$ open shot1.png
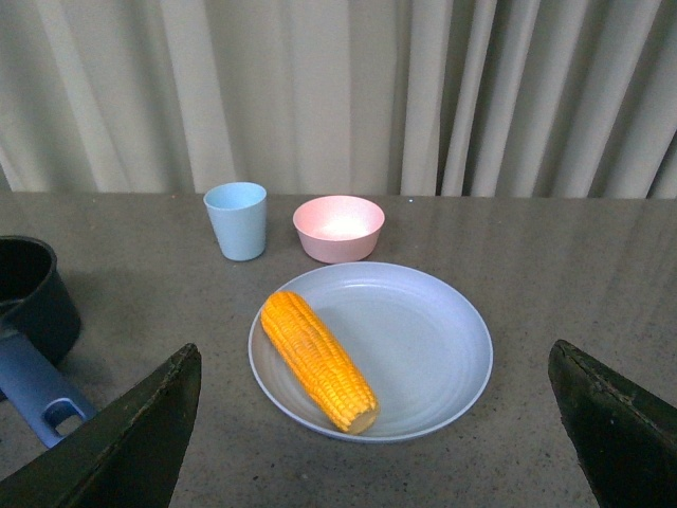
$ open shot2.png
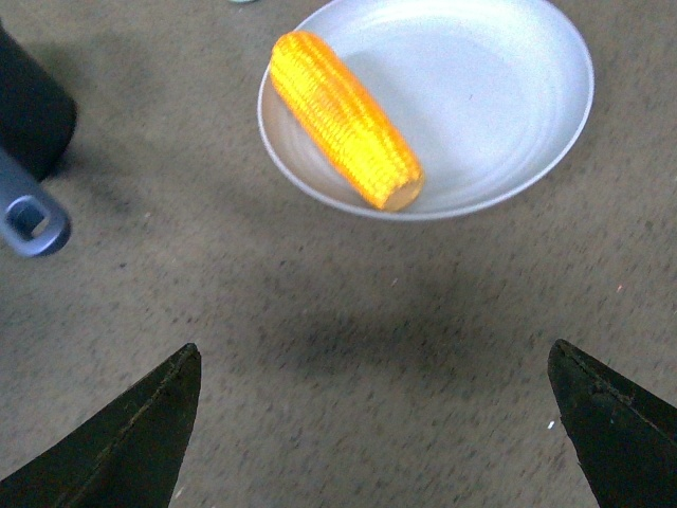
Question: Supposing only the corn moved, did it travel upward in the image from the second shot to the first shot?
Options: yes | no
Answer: no

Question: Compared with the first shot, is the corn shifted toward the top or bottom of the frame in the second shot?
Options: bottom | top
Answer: top

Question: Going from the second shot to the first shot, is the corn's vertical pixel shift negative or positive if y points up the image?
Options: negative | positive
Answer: negative

